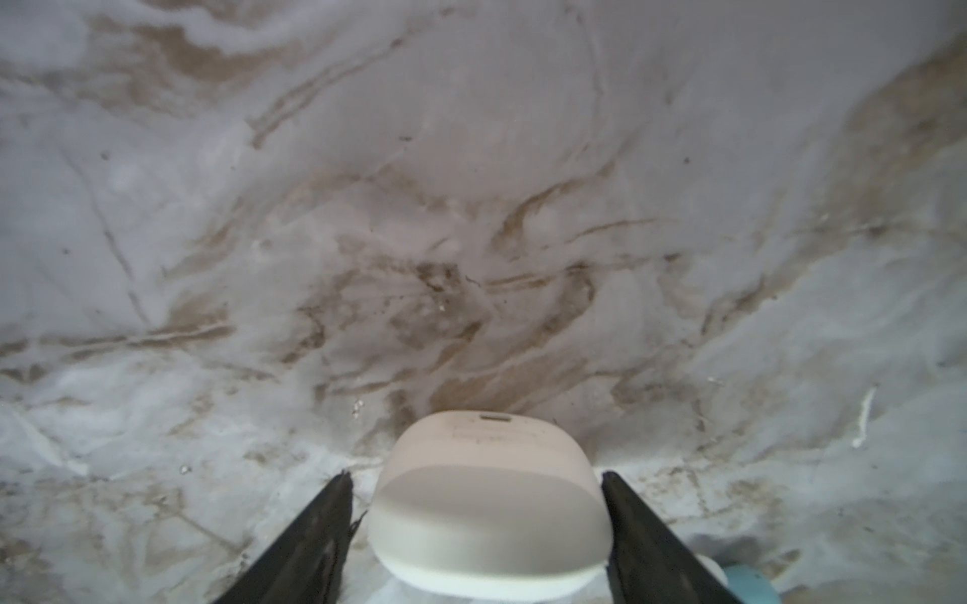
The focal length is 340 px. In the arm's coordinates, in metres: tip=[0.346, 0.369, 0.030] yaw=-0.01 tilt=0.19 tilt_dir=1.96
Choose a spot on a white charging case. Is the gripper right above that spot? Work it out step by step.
White charging case: at (535, 548)
Where the gripper would land: (478, 492)
Gap right in the picture ≈ 0.014 m
Gap up in the picture ≈ 0.009 m, ignoring height (the point only appears below the landing spot because of the viewpoint)
Picture right, in the arm's axes = (cos(yaw), sin(yaw)) = (cos(-0.01), sin(-0.01)) = (1.000, -0.010)
Picture up, in the arm's axes = (-sin(yaw), cos(yaw)) = (0.010, 1.000)
Move = gap right × picture right + gap up × picture up = 0.014 × (1.000, -0.010) + 0.009 × (0.010, 1.000) = (0.014, 0.009) m
Target = tip + move = (0.346, 0.369) + (0.014, 0.009) = (0.360, 0.378) m
Distance to move = √(0.014² + 0.009²) = 0.017 m
Lined up (within 0.02 m)? 0.017 < 0.02, so yes
